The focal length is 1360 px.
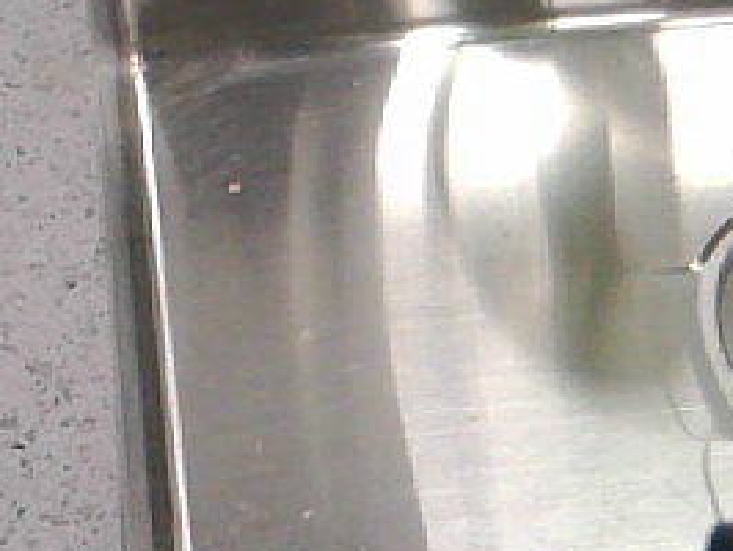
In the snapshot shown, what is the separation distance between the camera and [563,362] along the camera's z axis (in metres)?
0.514

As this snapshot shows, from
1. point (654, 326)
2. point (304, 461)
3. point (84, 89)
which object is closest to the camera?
point (84, 89)

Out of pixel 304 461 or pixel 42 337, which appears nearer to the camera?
pixel 42 337

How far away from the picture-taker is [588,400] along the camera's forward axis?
51.0cm

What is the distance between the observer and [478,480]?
480mm

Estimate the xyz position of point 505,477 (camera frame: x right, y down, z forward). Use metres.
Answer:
(0.047, 0.070, 0.484)

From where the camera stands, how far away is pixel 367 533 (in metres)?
0.461

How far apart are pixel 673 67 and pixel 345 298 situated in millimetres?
201

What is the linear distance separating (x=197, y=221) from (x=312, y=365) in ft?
0.236

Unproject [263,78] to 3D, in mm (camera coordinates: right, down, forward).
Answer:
(-43, -82, 561)

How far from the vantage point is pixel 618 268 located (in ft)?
1.777

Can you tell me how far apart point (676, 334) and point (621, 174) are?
0.077 m

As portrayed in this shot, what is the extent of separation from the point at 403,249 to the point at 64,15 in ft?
0.725

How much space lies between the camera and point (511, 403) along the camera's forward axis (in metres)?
0.499

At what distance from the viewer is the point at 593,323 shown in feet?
1.724

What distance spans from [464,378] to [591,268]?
75mm

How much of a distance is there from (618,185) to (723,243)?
50mm

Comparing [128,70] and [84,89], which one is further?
[128,70]

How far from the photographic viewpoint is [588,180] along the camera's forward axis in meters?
0.565

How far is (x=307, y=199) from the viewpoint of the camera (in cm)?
53.0

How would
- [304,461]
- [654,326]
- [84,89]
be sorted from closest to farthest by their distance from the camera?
[84,89], [304,461], [654,326]

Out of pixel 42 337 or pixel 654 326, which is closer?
pixel 42 337

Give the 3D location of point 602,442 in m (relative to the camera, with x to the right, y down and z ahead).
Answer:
(0.084, 0.060, 0.505)
